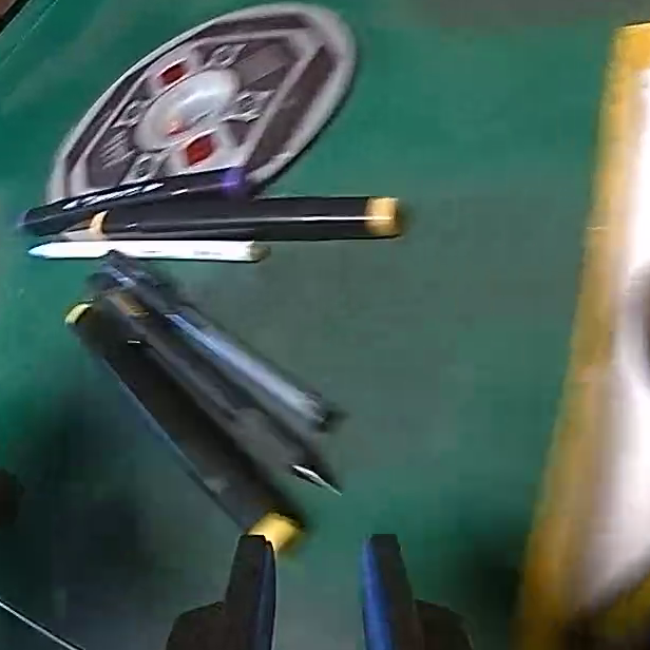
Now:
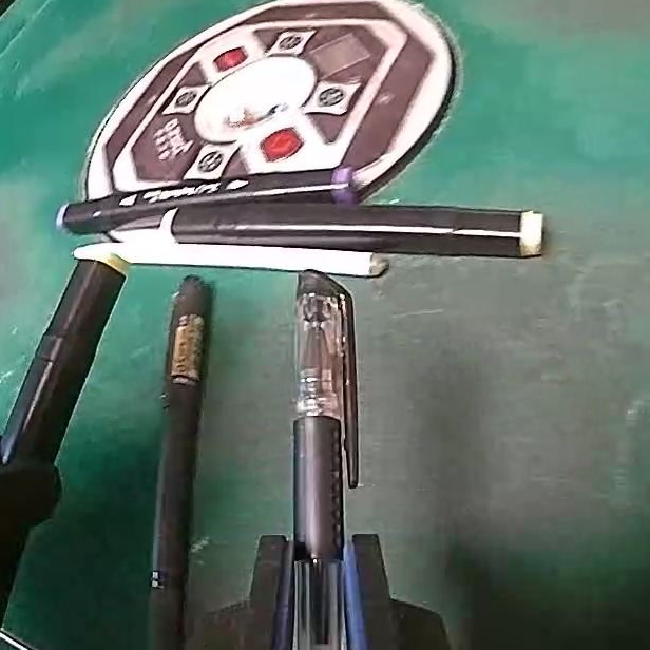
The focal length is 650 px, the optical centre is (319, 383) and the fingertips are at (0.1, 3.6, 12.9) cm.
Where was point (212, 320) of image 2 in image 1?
[129, 304]
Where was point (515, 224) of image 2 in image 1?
[366, 209]
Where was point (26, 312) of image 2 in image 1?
out of view
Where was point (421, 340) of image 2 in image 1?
[285, 315]
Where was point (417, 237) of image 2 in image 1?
[286, 225]
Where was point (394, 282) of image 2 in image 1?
[270, 265]
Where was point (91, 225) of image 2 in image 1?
[46, 227]
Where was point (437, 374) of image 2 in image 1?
[294, 345]
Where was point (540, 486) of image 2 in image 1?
[367, 444]
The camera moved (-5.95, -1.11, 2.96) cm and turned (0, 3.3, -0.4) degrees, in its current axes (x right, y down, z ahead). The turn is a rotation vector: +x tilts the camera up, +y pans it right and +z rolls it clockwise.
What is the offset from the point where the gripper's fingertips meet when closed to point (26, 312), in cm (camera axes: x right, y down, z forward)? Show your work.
Match in image 1: out of view, so can't triangulate
Depth ≈ 28.2 cm
Right of the camera ≈ -13.7 cm
Down from the camera ≈ -3.3 cm
Offset = (right, down, depth) − fingertips = (-13.7, -3.3, 28.2) − (0.1, 3.6, 12.9) = (-13.8, -6.9, 15.3) cm
Between the fingers? no
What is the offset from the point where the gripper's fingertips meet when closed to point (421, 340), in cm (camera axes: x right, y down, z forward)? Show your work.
Match in image 1: (285, 315)
Lens distortion: small
Without the rotation = (285, 315) rotated by (0, -3.3, 0.4) degrees = (248, 314)
Parallax in x = 248 − 421 = -173 px
Pixels from centre = 248 − 319 = -71 px
Depth = (focal length × move right − pixels from centre × move ahead) / parallax = (650 × (-5.95) − (-71) × 2.96) / (-173) = (-3867.5 − (-210.16)) / (-173) = -3657.34 / (-173) = 21.1 cm
Right of the camera = (x − centre x) × depth / focal length = (421 − 319) × 21.1 / 650 = 3.3 cm
Down from the camera = (y − centre y) × depth / focal length = (340 − 383) × 21.1 / 650 = -1.4 cm
Offset = (right, down, depth) − fingertips = (3.3, -1.4, 21.1) − (0.1, 3.6, 12.9) = (3.2, -5.0, 8.2) cm
Between the fingers? no
